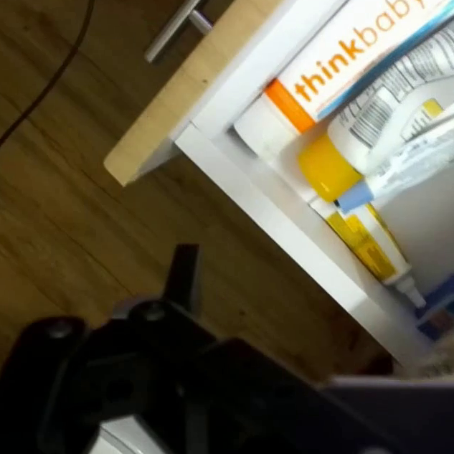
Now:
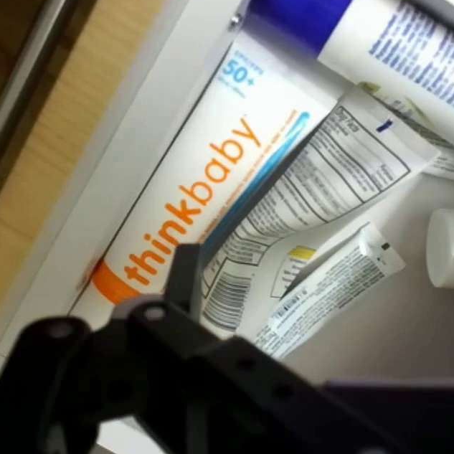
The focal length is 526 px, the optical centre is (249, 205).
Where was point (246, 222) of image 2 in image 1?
[405, 58]
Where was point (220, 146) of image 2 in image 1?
[392, 3]
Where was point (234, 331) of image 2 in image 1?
[369, 149]
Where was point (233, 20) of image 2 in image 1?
out of view
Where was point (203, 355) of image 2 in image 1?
on the gripper
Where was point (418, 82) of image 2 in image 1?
out of view
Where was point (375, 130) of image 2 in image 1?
out of view
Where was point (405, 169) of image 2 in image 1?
out of view
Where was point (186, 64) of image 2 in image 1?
out of view
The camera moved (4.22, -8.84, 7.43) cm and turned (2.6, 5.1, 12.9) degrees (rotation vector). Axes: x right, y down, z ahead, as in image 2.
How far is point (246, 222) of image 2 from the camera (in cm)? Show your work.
Match in image 1: (405, 58)
Lens distortion: small
Without the rotation = (405, 58) rotated by (-2.6, -5.1, -12.9) degrees = (321, 61)
Shift in y = 61 - 222 = -161 px
Pixels from centre = 61 - 205 = -144 px
Depth = (focal length * move down - pixels from centre * move ahead) / shift = (526 * (-8.84) - (-144) * 7.43) / (-161) = (-4649.84 - (-1069.92)) / (-161) = -3579.92 / (-161) = 22.2 cm
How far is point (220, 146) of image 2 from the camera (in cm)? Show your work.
Match in image 1: (392, 3)
Lens distortion: small
Without the rotation = (392, 3) rotated by (-2.6, -5.1, -12.9) degrees = (297, 12)
Shift in y = 12 - 146 = -134 px
Pixels from centre = 12 - 205 = -193 px
Depth = (focal length * move down - pixels from centre * move ahead) / shift = (526 * (-8.84) - (-193) * 7.43) / (-134) = (-4649.84 - (-1433.99)) / (-134) = -3215.85 / (-134) = 24.0 cm
